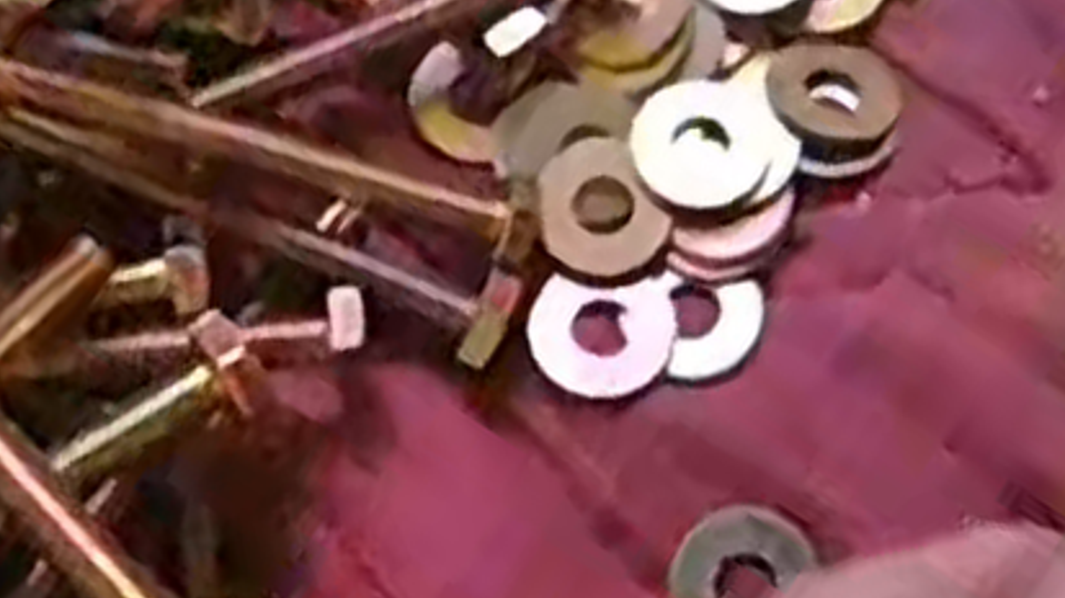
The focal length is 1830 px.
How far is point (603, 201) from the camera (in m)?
0.318
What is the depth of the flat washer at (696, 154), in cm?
32.5
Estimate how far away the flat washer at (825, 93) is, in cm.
33.3
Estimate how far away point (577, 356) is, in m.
0.311
